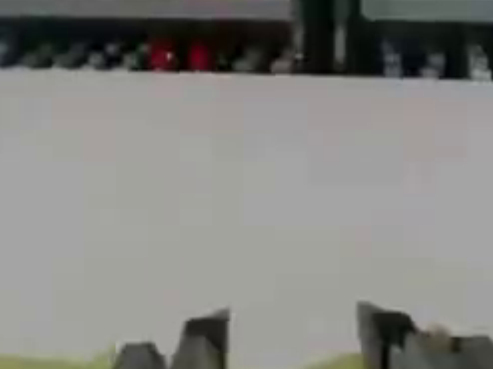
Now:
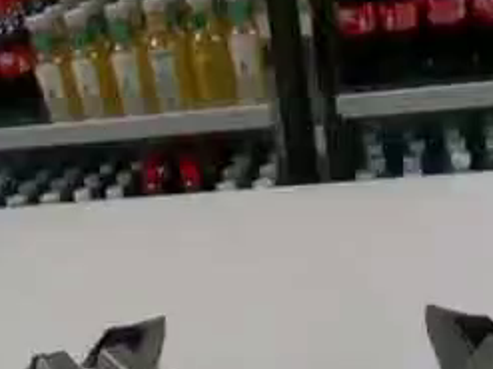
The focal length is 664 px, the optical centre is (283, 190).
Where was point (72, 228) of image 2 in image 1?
[78, 95]
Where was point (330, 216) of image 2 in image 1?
[350, 109]
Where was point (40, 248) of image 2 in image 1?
[44, 112]
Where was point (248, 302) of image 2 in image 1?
[260, 185]
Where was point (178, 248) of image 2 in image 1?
[189, 125]
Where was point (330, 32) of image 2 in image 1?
out of view
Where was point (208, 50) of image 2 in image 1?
out of view
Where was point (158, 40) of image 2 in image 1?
out of view
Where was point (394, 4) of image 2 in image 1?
out of view
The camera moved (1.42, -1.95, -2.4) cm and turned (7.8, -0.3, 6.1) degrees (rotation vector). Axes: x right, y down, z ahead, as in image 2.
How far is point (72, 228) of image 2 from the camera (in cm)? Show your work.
Same point in image 1: (78, 95)
Lens distortion: small
Corrected for the turn = (78, 95) rotated by (-7.8, 0.3, -6.1) degrees = (79, 208)
Parallax in y = 208 − 228 = -20 px
Pixels from centre = 208 − 190 = 18 px
Depth = (focal length × move down − pixels from centre × move ahead) ÷ parallax = (664 × (-1.95) − 18 × (-2.4)) ÷ (-20) = (-1294.8 − (-43.2)) ÷ (-20) = -1251.6 ÷ (-20) = 62.6 cm
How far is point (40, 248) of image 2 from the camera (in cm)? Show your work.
Same point in image 1: (44, 112)
Lens distortion: small
Corrected for the turn = (44, 112) rotated by (-7.8, 0.3, -6.1) degrees = (47, 228)
Parallax in y = 228 − 248 = -20 px
Pixels from centre = 228 − 190 = 38 px
Depth = (focal length × move down − pixels from centre × move ahead) ÷ parallax = (664 × (-1.95) − 38 × (-2.4)) ÷ (-20) = (-1294.8 − (-91.2)) ÷ (-20) = -1203.6 ÷ (-20) = 60.2 cm
